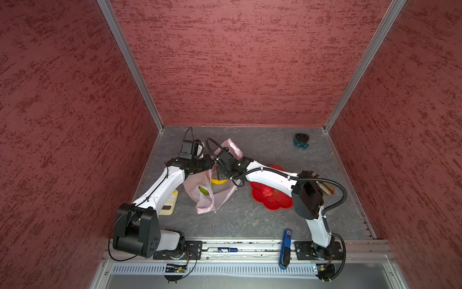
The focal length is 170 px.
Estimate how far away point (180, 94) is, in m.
1.072
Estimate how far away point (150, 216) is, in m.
0.416
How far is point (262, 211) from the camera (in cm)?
86.7
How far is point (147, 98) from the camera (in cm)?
105.7
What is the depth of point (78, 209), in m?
0.623
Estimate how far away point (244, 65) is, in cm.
92.2
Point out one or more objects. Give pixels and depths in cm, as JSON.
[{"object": "blue black handheld device", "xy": [286, 243], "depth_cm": 75.5}, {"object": "aluminium front rail", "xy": [368, 251], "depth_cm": 77.6}]
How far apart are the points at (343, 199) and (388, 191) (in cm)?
49.1
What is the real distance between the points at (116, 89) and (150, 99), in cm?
26.7
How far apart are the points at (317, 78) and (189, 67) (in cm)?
71.1
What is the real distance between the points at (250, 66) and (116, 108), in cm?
68.7
